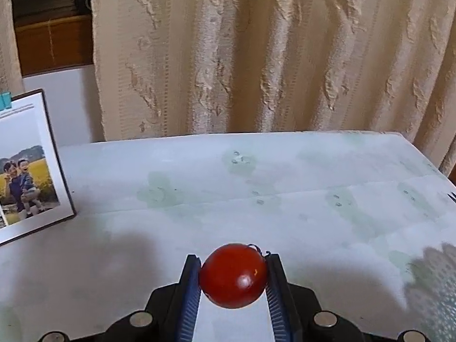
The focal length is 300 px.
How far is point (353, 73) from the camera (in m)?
0.716
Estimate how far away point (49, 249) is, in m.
0.261
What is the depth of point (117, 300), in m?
0.234
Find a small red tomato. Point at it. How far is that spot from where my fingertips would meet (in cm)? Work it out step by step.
Where the fingertips would meet: at (232, 265), depth ≈ 13.1 cm
Small red tomato: at (234, 274), depth ≈ 10.8 cm
Ahead = object depth - fingertip depth = 10.8 - 13.1 = -2.3 cm
Right of the fingertips ≈ 0.1 cm
Down from the fingertips ≈ -0.2 cm
Total distance = √(ahead² + right² + down²) = √((-2.3)² + 0.1² + (-0.2)²) = 2.3 cm
